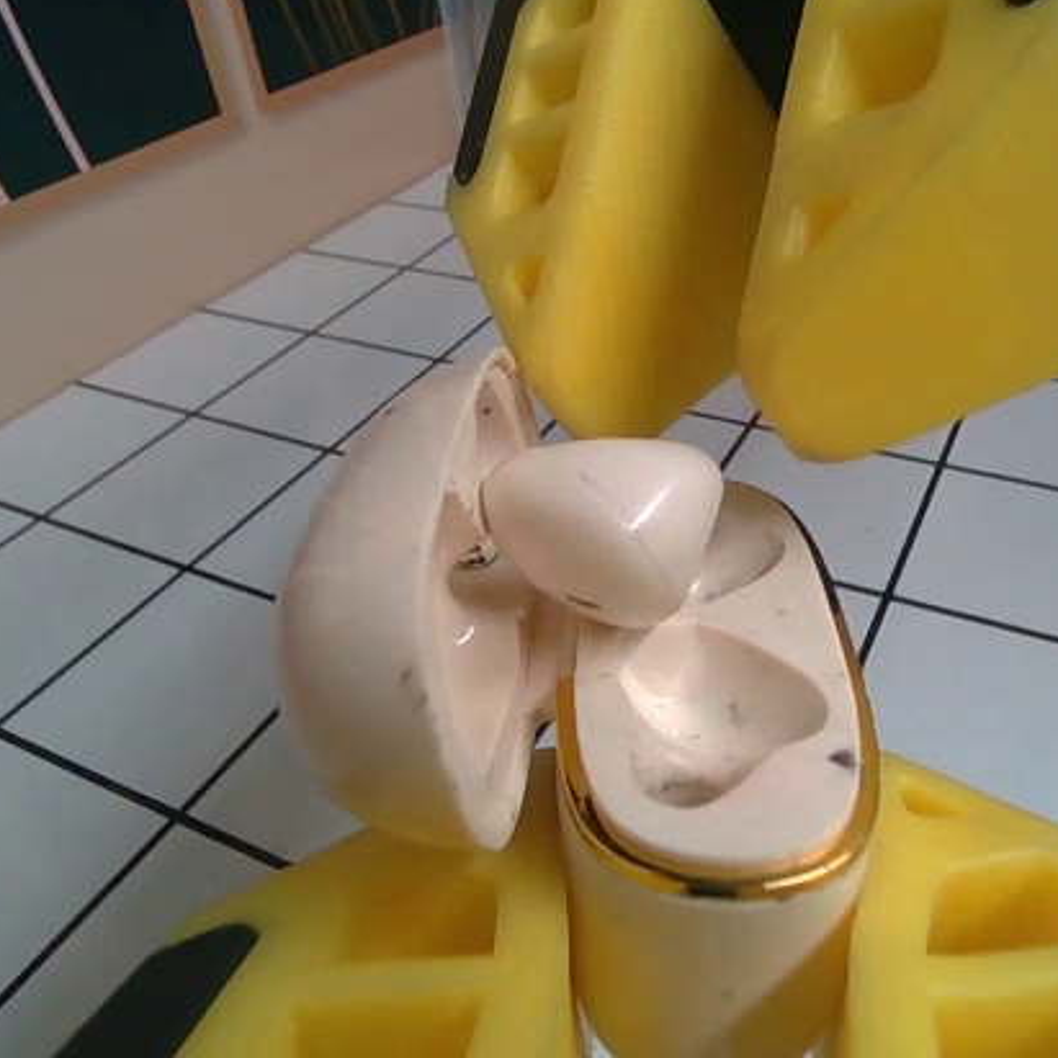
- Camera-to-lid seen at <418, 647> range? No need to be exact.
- Approx. 2 inches.
